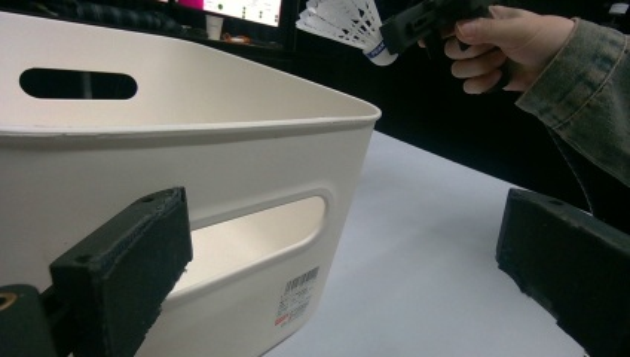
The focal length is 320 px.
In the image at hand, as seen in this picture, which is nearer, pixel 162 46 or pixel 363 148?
pixel 363 148

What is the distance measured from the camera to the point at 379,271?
0.293 m

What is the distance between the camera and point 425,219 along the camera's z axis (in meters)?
0.401

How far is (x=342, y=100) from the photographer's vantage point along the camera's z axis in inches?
7.86

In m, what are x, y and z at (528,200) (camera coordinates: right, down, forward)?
(0.050, 0.005, 0.075)

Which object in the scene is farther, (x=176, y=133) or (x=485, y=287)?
(x=485, y=287)

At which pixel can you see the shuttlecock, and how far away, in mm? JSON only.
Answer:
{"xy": [342, 21], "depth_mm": 257}

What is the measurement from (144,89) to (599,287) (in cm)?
35.3

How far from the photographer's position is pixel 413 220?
0.390 meters

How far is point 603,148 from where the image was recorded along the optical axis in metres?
0.285

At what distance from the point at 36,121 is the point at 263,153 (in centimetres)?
26.2

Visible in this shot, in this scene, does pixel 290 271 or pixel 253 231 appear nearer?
pixel 290 271

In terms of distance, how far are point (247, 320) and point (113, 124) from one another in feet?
0.821

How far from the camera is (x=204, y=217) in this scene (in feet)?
0.366

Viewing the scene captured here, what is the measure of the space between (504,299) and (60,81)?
1.332m

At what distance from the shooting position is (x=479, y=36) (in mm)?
261

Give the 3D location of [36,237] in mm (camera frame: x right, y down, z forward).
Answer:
(-69, 14, 79)

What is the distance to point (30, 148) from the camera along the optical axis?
0.070 metres
